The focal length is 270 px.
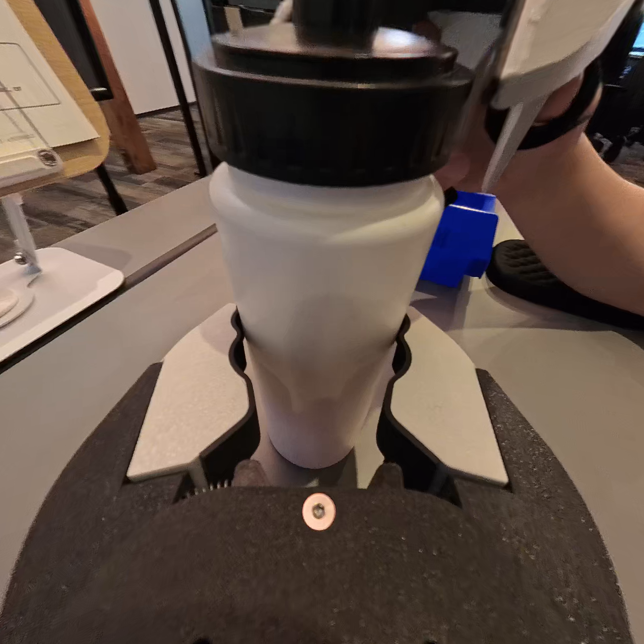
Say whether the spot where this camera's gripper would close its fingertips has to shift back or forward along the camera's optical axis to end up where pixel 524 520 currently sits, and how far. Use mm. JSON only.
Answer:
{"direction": "back", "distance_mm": 92}

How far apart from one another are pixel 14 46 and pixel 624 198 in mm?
487

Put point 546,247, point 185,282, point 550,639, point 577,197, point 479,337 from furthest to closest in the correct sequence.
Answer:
point 185,282 → point 479,337 → point 546,247 → point 577,197 → point 550,639

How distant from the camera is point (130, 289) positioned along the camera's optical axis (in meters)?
0.322

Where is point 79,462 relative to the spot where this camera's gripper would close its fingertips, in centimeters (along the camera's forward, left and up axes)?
(-8.5, 5.3, -3.9)

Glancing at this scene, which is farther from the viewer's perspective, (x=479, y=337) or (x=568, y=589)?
(x=479, y=337)

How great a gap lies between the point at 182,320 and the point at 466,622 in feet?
1.009

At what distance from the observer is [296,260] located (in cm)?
6.8

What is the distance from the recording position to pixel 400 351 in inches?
3.96

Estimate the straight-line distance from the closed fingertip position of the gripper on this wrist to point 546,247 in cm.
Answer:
23.2

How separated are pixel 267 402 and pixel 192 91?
5.981 m

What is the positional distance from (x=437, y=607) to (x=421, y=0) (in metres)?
0.182

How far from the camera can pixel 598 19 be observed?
6.0 cm

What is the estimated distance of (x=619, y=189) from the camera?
20.3cm

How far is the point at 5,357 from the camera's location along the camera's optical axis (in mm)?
246

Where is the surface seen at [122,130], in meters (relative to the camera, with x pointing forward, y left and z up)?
(2.248, 1.659, 1.589)

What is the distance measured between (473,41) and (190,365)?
0.167 meters

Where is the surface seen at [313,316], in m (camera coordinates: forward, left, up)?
(0.082, 0.002, 0.002)

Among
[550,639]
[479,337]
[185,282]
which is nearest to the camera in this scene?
[550,639]

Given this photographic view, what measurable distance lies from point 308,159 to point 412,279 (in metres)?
0.048

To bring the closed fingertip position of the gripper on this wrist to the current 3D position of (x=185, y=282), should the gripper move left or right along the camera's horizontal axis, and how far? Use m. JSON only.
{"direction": "left", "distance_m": 0.168}

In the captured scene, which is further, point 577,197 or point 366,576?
point 577,197

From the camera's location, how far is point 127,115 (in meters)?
2.232

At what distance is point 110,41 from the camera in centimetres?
333.9

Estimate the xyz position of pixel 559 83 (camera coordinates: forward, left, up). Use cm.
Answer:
(6.6, -5.8, 5.8)

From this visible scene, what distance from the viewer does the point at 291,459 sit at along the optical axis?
171 mm
